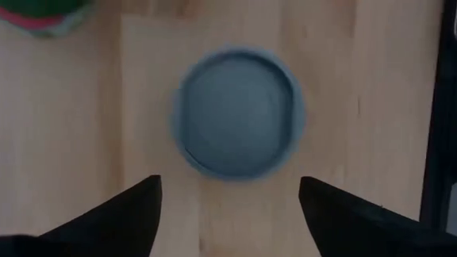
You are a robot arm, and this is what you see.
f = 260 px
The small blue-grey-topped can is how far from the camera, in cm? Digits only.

12.9

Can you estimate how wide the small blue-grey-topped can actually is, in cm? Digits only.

6.5

